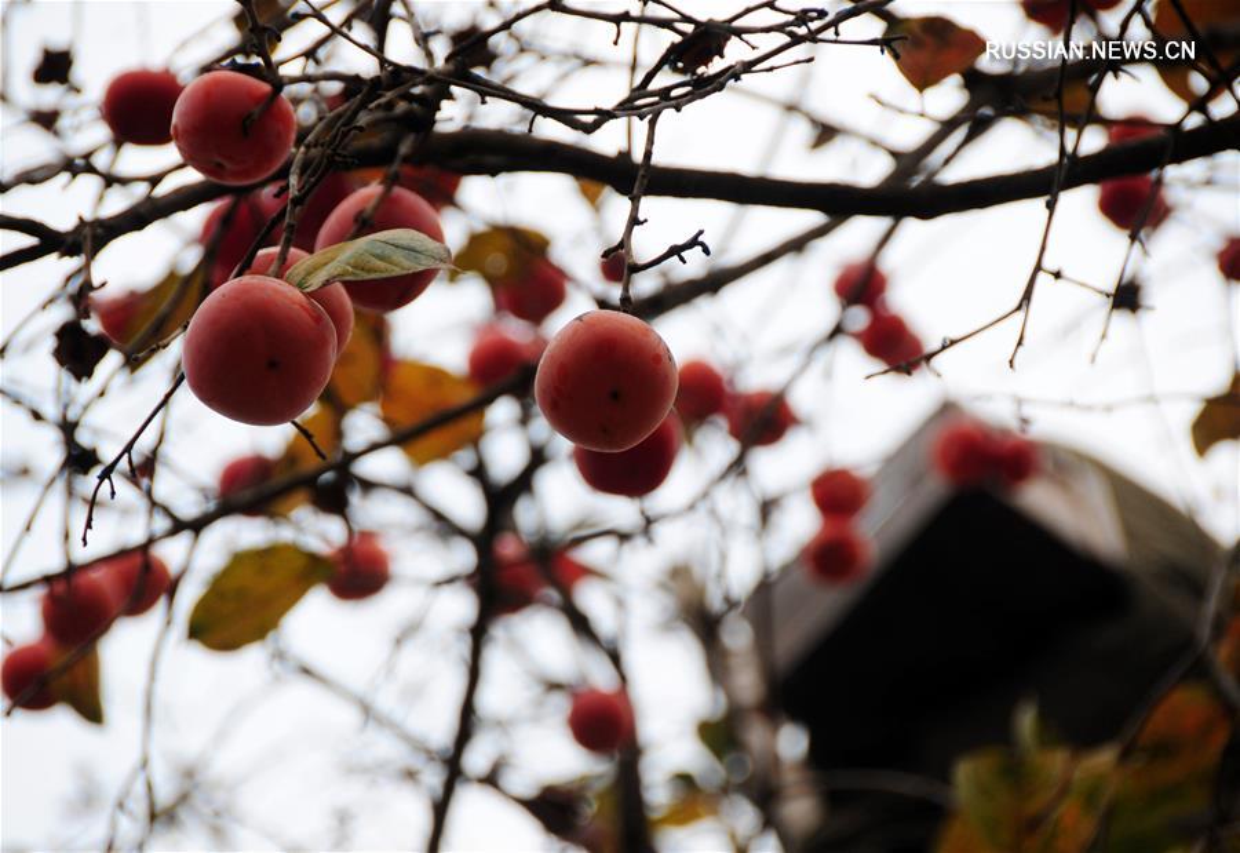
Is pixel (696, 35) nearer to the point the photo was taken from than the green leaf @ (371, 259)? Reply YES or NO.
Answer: NO
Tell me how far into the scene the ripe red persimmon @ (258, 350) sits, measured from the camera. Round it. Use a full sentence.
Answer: The range from the camera to the ripe red persimmon @ (258, 350) is 0.63 metres.
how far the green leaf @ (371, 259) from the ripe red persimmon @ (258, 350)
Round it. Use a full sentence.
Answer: Measured in 3D, the distance from the green leaf @ (371, 259) to the ripe red persimmon @ (258, 350) is 0.06 metres.
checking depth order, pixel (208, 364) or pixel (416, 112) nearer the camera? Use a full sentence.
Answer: Comparing how far pixel (208, 364) and pixel (416, 112) are from the camera, the nearer is pixel (208, 364).
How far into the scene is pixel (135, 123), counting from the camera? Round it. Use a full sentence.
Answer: Looking through the camera, pixel (135, 123) is about 0.86 metres away.
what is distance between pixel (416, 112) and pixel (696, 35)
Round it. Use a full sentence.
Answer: The estimated distance from pixel (696, 35) to pixel (416, 112) is 0.14 metres.
